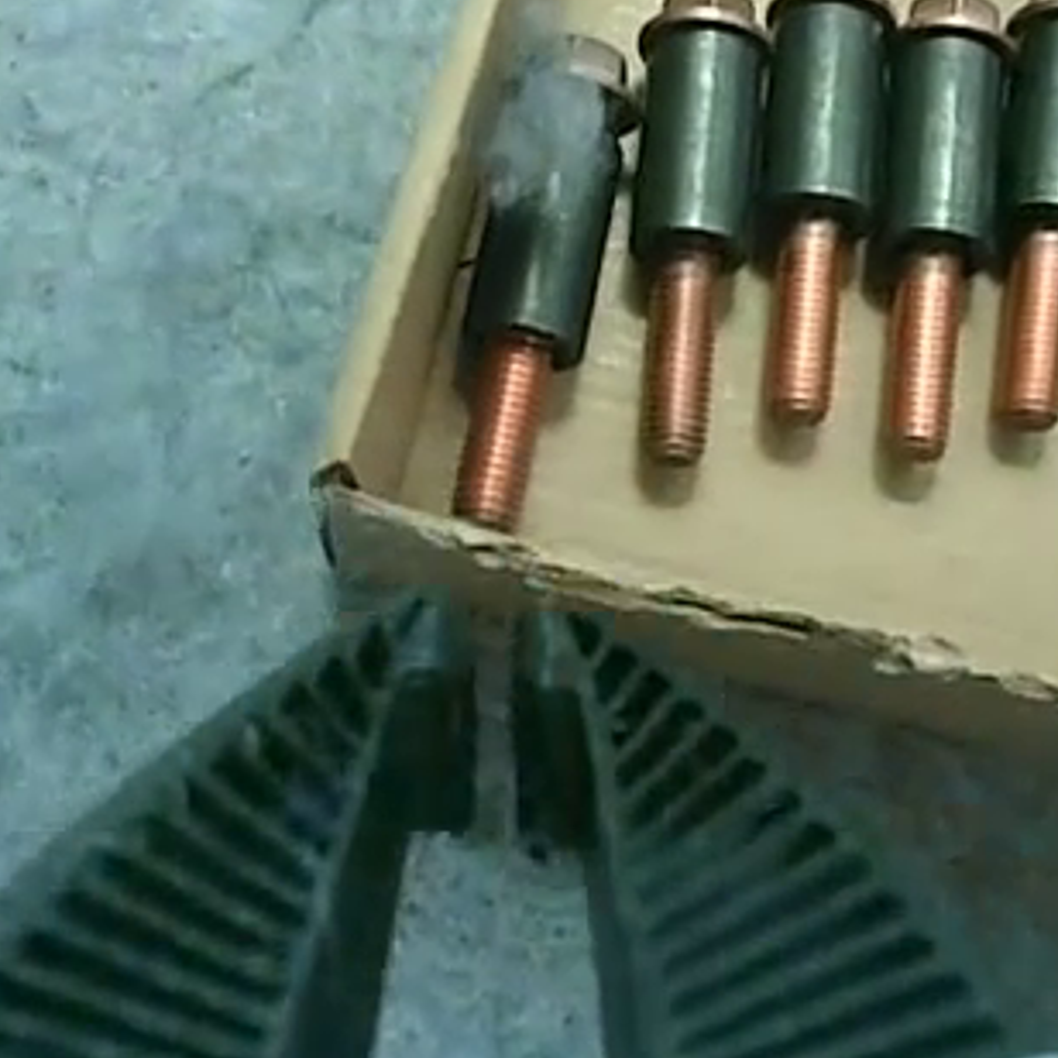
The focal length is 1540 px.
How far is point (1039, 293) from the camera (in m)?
0.23
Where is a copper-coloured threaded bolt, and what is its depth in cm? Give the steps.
Location: (929, 286)
Opposite edges: (908, 460), (935, 252)
Span in pixels = √((935 − 908)² + (460 − 252)²) = 210 px
Real span ≈ 3.2 cm
Distance = focal length × real span ÷ span in pixels = 1540 × 3.2 ÷ 210 = 23.5 cm
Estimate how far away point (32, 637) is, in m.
0.20
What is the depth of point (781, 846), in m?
0.10
